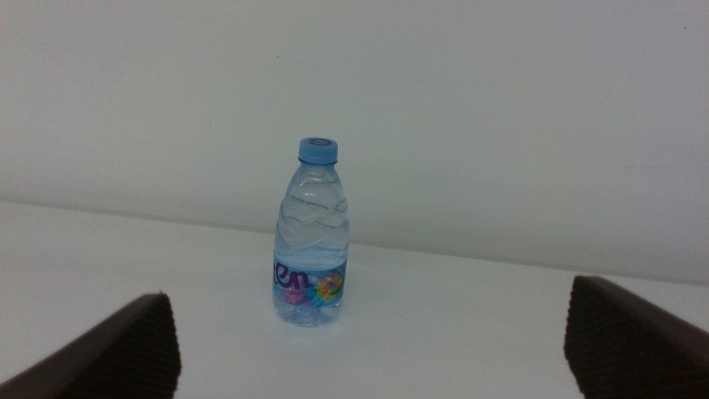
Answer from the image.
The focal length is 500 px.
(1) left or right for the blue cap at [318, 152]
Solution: left
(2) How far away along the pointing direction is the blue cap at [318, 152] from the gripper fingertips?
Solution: 28.3 cm
